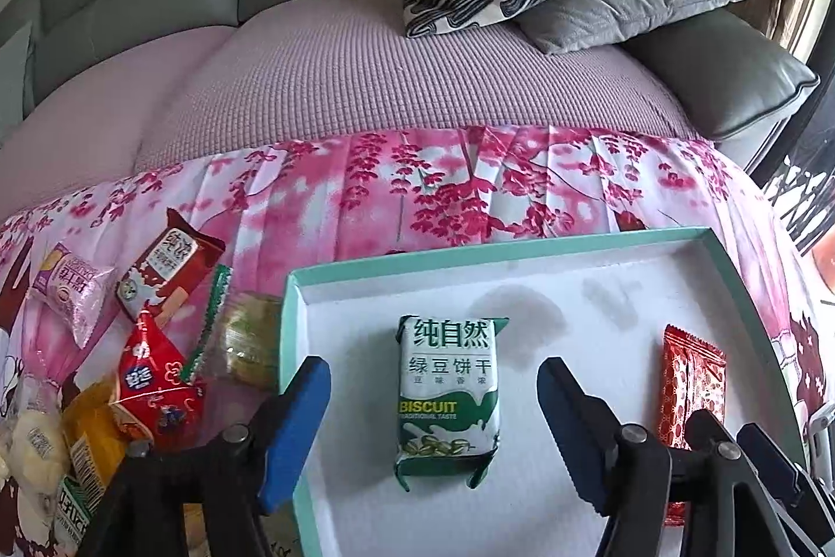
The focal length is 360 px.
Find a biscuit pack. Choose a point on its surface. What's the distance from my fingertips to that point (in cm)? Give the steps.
Where the fingertips would meet: pixel (430, 364), depth ≈ 13.1 cm
Biscuit pack: pixel (449, 394), depth ≈ 13.7 cm
Ahead = object depth - fingertip depth = 13.7 - 13.1 = 0.6 cm
Right of the fingertips ≈ 0.7 cm
Down from the fingertips ≈ 1.5 cm
Total distance = √(ahead² + right² + down²) = √(0.6² + 0.7² + 1.5²) = 1.8 cm
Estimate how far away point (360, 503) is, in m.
0.131
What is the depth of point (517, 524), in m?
0.131
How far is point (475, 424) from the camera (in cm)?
13.1
